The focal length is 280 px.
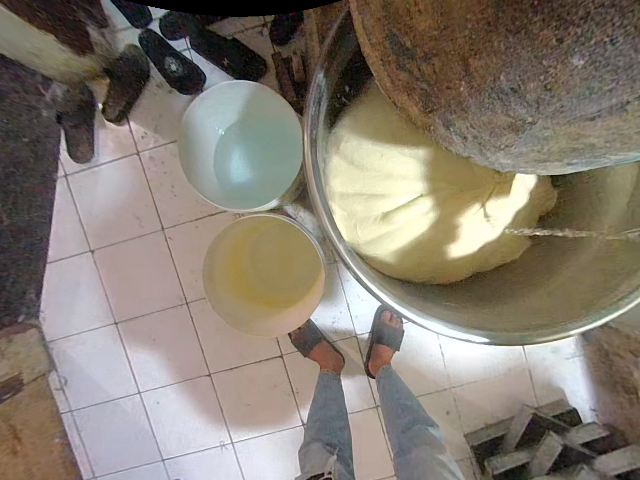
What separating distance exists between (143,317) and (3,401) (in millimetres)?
546

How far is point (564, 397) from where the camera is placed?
3.412 feet

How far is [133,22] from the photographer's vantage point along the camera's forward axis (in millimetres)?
875

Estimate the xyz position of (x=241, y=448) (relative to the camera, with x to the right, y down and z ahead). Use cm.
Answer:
(-33.5, 88.5, 116.8)

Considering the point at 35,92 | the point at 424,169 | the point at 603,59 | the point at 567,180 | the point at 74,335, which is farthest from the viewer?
the point at 74,335

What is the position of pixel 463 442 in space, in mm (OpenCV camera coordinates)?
(560, 790, 1079)

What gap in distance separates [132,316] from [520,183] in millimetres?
1283

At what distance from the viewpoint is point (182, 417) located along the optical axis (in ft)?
3.858

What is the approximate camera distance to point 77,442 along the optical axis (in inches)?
44.95

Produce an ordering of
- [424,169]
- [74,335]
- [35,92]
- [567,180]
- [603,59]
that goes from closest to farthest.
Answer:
[603,59] < [424,169] < [567,180] < [35,92] < [74,335]

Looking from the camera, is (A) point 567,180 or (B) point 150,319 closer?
(A) point 567,180

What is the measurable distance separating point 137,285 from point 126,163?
45.2cm

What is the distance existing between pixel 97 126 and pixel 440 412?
1621 millimetres

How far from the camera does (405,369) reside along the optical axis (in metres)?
1.047

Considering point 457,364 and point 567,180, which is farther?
point 457,364

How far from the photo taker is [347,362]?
1059mm

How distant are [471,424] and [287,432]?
77.5 cm

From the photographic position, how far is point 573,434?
0.929 metres

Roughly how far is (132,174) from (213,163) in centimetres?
38.8

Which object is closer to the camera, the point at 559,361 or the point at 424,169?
the point at 424,169

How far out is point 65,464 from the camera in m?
1.218

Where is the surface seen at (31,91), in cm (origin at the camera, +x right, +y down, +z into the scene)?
(-89.4, -46.1, 84.9)

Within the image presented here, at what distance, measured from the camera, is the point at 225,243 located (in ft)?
2.397
